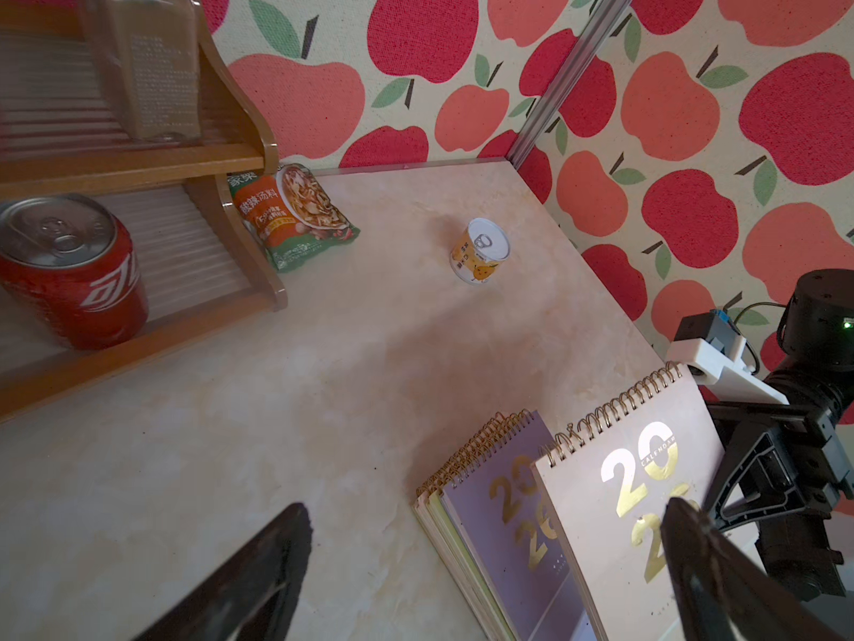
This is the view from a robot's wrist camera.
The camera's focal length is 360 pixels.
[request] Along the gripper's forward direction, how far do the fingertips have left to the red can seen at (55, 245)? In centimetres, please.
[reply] 14.5
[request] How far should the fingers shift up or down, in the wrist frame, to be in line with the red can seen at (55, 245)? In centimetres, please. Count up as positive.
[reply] 2.5
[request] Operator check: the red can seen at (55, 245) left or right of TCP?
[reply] left
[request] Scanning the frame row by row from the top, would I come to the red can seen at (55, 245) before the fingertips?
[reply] yes
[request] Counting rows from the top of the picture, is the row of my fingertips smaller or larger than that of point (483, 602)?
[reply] smaller
